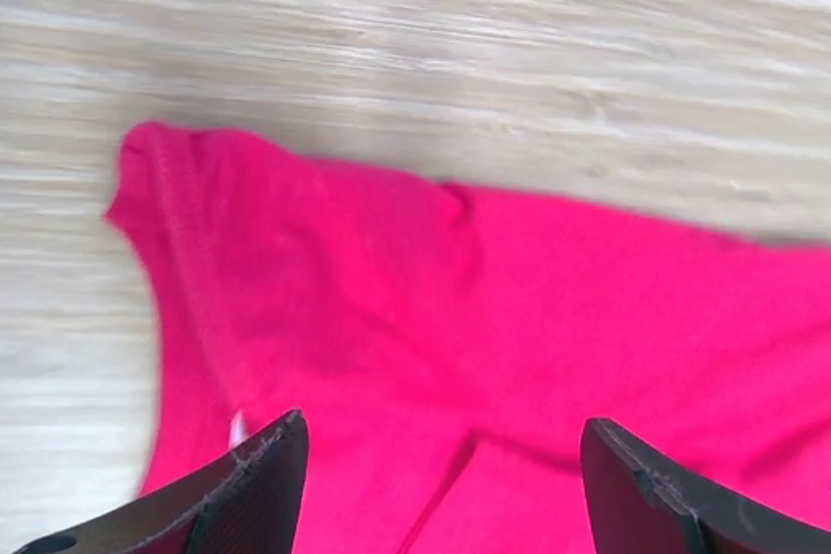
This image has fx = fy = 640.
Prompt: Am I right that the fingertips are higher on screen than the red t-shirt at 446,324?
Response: no

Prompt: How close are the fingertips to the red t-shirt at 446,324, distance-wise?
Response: around 112 millimetres

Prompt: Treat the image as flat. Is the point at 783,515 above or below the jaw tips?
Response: below

